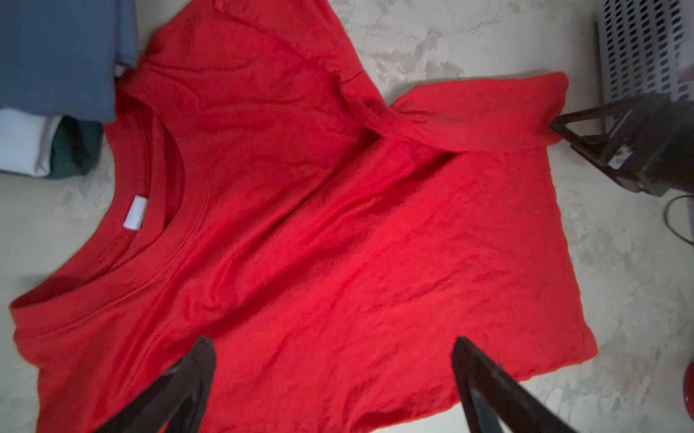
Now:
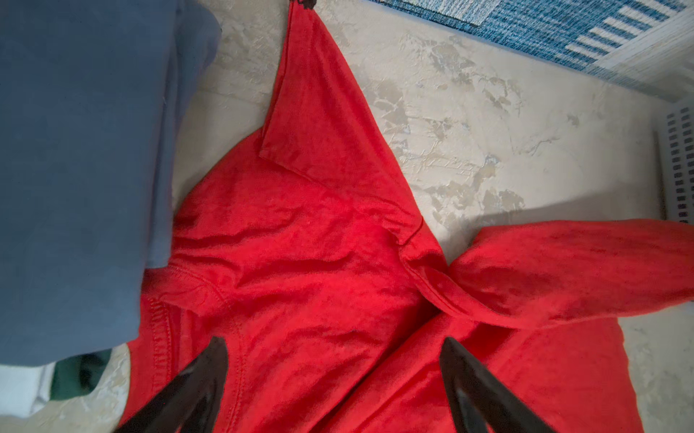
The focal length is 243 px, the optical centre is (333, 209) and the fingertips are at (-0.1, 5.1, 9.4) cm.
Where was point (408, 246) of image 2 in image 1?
[349, 85]
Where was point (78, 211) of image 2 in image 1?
out of view
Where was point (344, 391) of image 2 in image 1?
[296, 199]
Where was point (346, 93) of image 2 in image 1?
out of view
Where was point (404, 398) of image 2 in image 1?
[350, 213]
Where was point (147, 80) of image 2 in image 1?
out of view
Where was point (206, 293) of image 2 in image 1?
[173, 107]
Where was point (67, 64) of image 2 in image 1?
out of view
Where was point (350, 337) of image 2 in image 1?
[302, 163]
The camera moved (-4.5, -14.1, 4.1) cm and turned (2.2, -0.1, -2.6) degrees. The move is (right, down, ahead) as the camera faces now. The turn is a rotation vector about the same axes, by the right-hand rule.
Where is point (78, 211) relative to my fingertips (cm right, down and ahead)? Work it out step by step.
Same point in image 1: out of view, so can't triangulate
Depth ~ 12.4 cm
Right of the camera = (x - centre x) * depth / focal length = (78 - 333) * 12.4 / 243 = -13.0 cm
Down from the camera = (y - centre y) * depth / focal length = (211 - 209) * 12.4 / 243 = 0.1 cm
From the fingertips = (right, down, depth) - fingertips = (-13.0, 0.1, 12.4) - (-0.1, 5.1, 9.4) = (-12.9, -5.0, 3.0) cm
Between the fingers? no
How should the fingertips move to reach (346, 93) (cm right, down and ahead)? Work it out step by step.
Same point in image 1: out of view, so can't triangulate
Depth ~ 23.3 cm
Right of the camera ~ 1.2 cm
Down from the camera ~ -10.4 cm
From the fingertips = (right, down, depth) - fingertips = (1.2, -10.4, 23.3) - (-0.1, 5.1, 9.4) = (1.3, -15.5, 13.9) cm
Between the fingers? no
